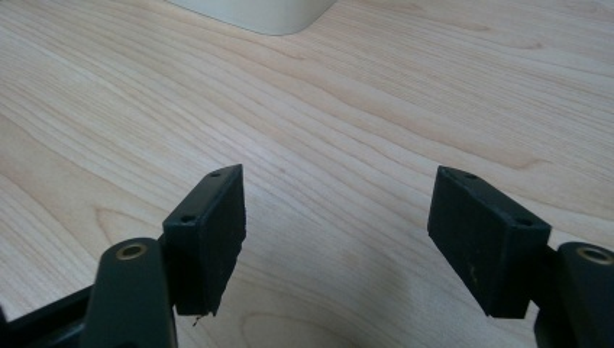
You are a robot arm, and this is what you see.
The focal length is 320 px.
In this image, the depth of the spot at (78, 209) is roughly 12.9 cm.
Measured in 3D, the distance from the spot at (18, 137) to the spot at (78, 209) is 5.8 cm.
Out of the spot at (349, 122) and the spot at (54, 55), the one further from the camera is the spot at (54, 55).
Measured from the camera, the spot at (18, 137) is 15.0 cm away.
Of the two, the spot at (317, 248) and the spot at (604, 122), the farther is the spot at (604, 122).
